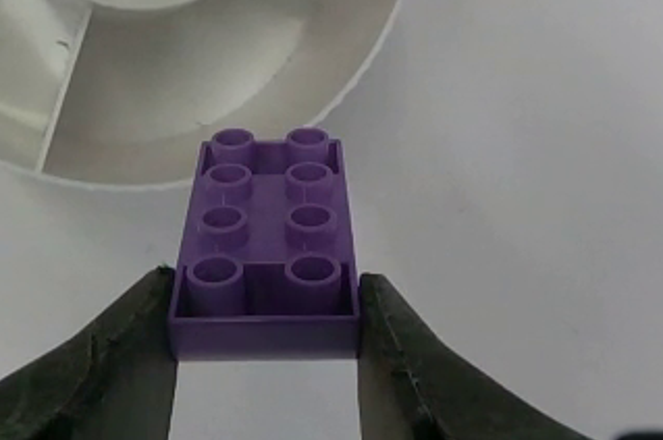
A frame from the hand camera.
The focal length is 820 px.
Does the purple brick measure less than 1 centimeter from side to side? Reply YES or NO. NO
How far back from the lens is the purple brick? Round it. From the lens, the purple brick is about 15 centimeters away.
